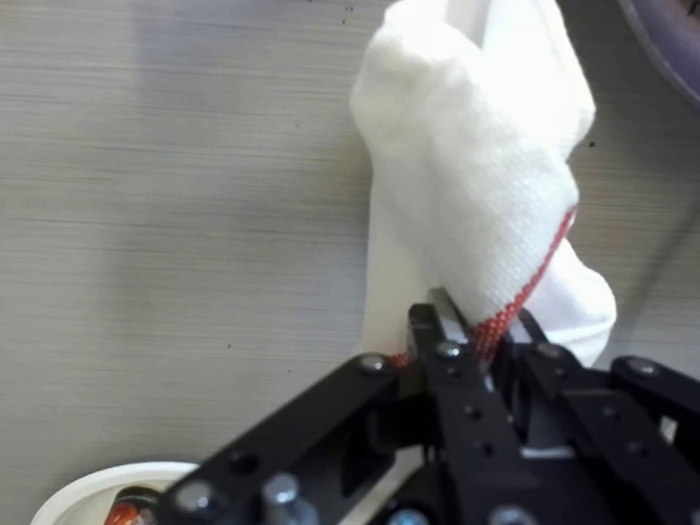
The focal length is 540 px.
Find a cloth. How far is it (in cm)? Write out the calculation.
Pixel: (474, 113)
Edges: (479, 46), (487, 359)
Span in pixels = √((487 − 479)² + (359 − 46)²) = 313 px
True span ≈ 8.3 cm
Depth = focal length × true span / span in pixels = 540 × 8.3 / 313 = 14.3 cm
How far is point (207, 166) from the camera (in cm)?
29.9
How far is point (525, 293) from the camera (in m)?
0.143
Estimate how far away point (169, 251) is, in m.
0.320
